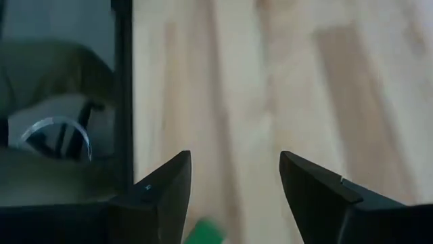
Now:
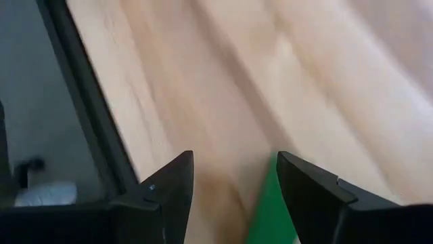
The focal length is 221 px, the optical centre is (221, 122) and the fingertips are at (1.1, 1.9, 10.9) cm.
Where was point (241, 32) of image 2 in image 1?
[240, 102]
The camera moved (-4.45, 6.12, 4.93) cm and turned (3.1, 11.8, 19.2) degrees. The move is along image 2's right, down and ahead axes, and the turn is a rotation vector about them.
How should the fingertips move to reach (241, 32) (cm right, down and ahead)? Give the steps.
Match in image 1: (240, 102)
Lens distortion: small
Without the rotation = (240, 102) rotated by (-3.1, -11.8, -19.2) degrees = (189, 116)
Shift in y = 116 − 32 = 84 px
Pixels from centre = 116 − 122 = -6 px
Depth = (focal length × move down − pixels from centre × move ahead) / shift = (221 × 6.12 − (-6) × 4.93) / 84 = (1352.52 − (-29.58)) / 84 = 1382.1 / 84 = 16.5 cm
Right of the camera = (x − centre x) × depth / focal length = (241 − 221) × 16.5 / 221 = 1.5 cm
Down from the camera = (y − centre y) × depth / focal length = (32 − 122) × 16.5 / 221 = -6.7 cm
Offset = (right, down, depth) − fingertips = (1.5, -6.7, 16.5) − (1.1, 1.9, 10.9) = (0.4, -8.6, 5.6) cm
Is that point where the fingertips would close? no
